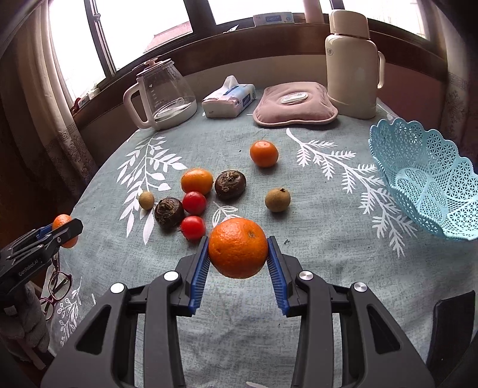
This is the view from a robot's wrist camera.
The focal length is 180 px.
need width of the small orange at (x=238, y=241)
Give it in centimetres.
3.5 centimetres
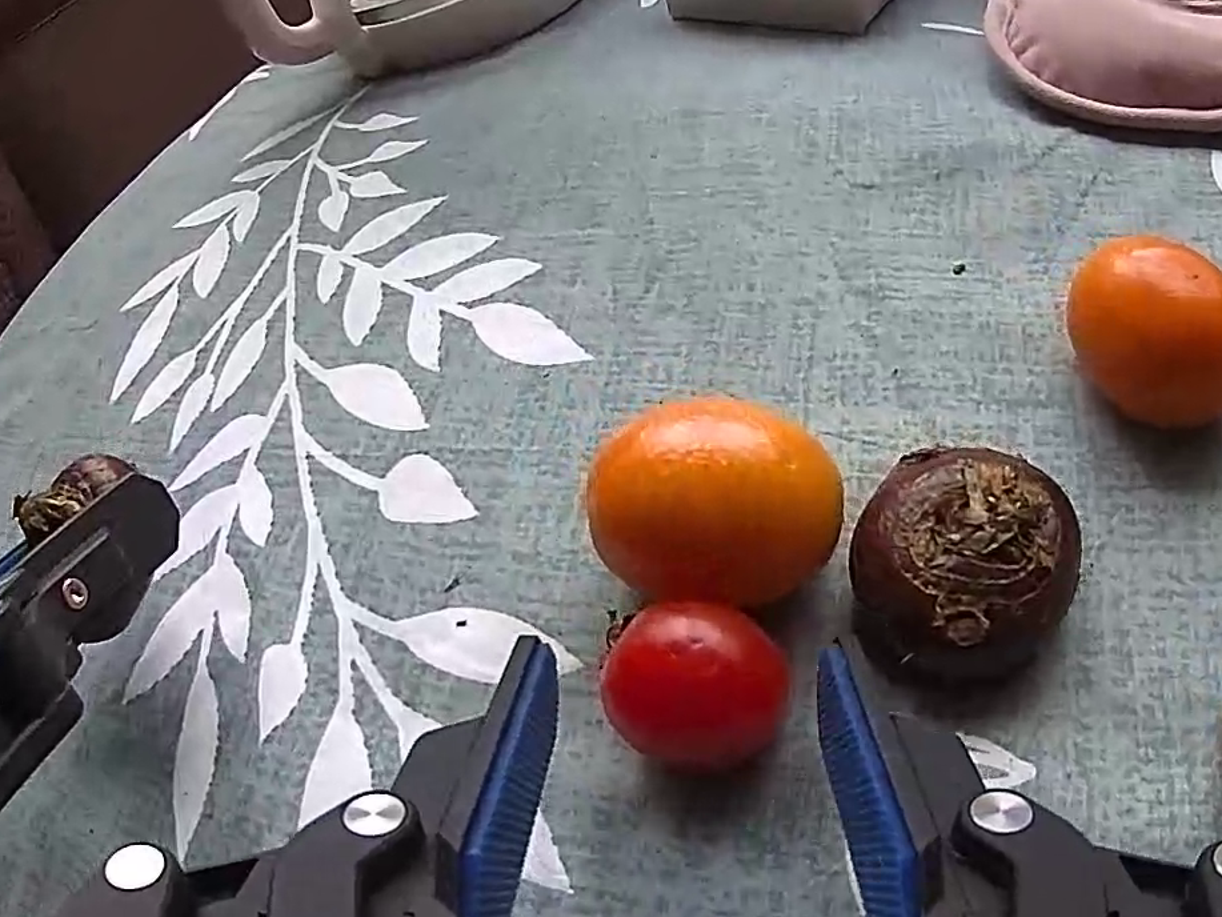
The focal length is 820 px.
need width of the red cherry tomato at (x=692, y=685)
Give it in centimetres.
2.9 centimetres
